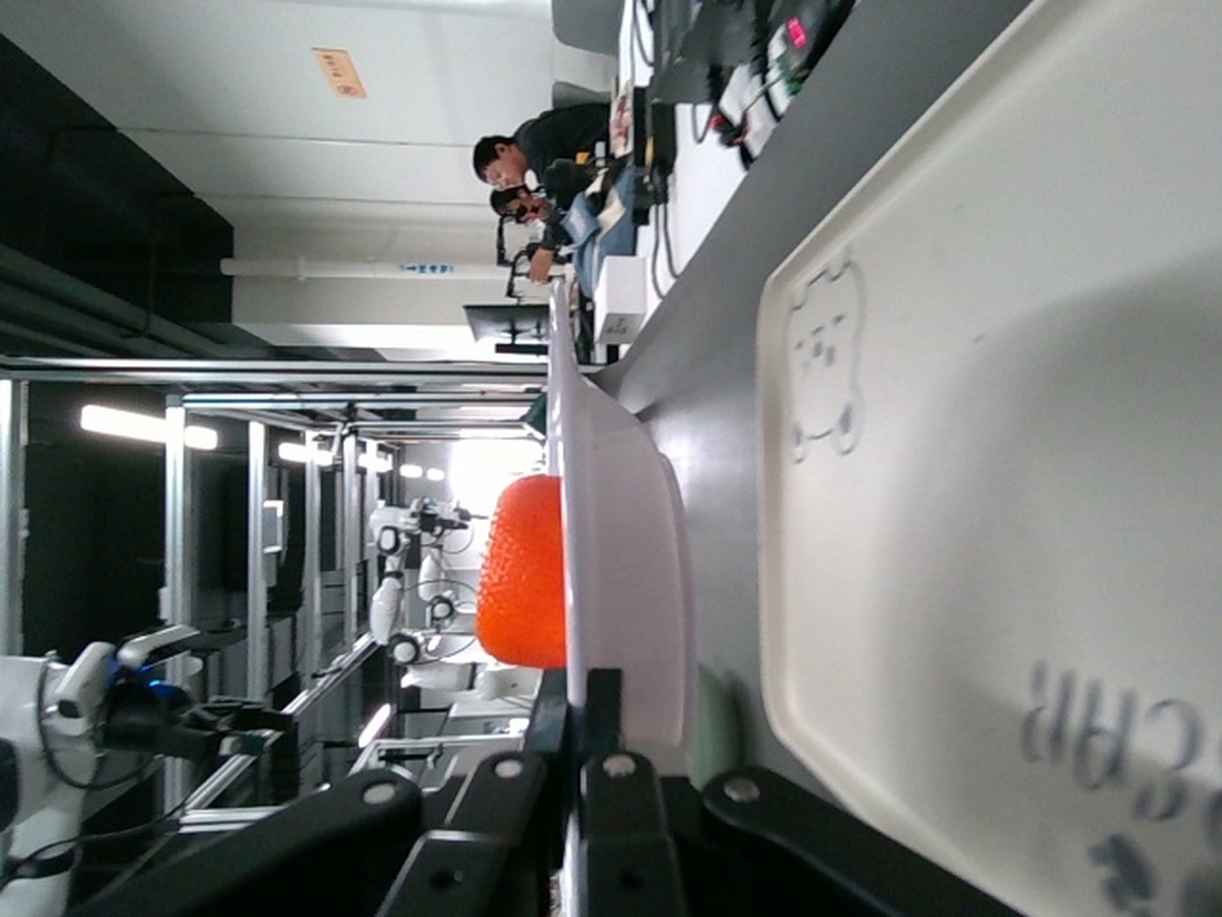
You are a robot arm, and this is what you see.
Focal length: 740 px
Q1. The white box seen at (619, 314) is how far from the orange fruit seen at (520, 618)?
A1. 98.6 centimeters

